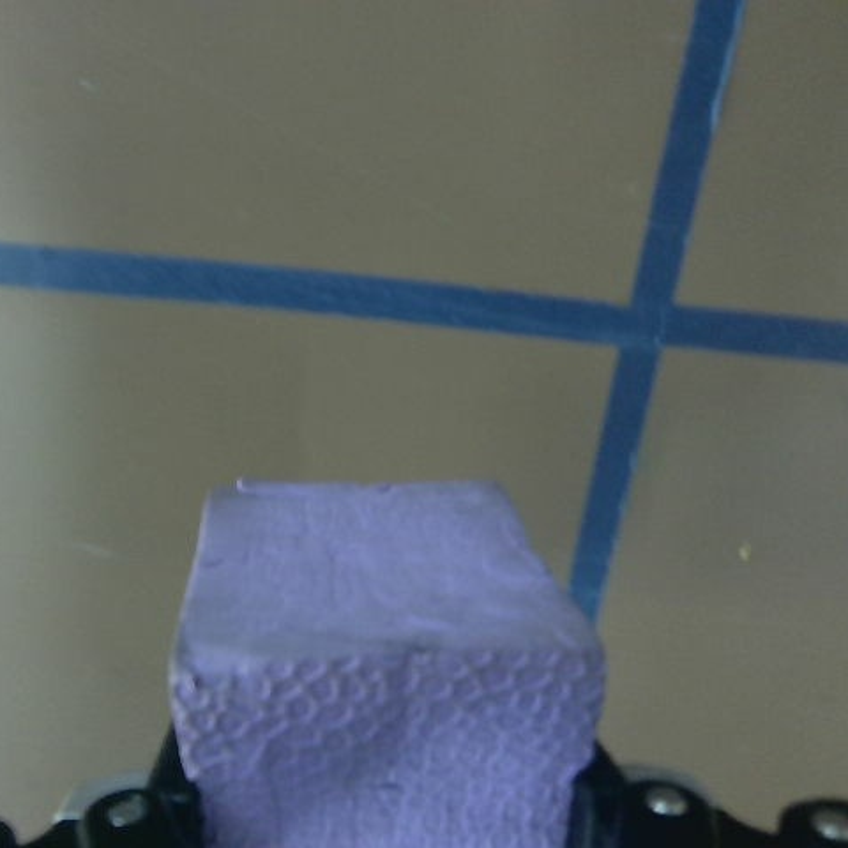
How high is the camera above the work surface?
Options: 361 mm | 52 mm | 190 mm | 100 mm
190 mm
